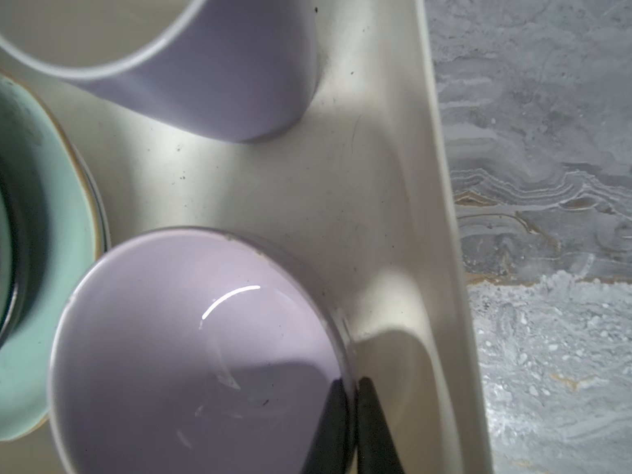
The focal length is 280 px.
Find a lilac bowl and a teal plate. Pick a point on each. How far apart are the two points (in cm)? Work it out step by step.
Lilac bowl: at (200, 353), depth ≈ 13.4 cm
Teal plate: at (44, 172), depth ≈ 13.5 cm
Difference in the image plane ≈ 11.3 cm
Depth difference = 13.5 - 13.4 = 0.1 cm
Straight-line distance = √(difference in the image plane² + depth difference²) = √(11.3² + 0.1²) = 11.3 cm
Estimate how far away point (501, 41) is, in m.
0.138
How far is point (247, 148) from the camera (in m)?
0.155
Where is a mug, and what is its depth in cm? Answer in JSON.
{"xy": [211, 65], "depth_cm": 7.5}
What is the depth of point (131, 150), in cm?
16.3
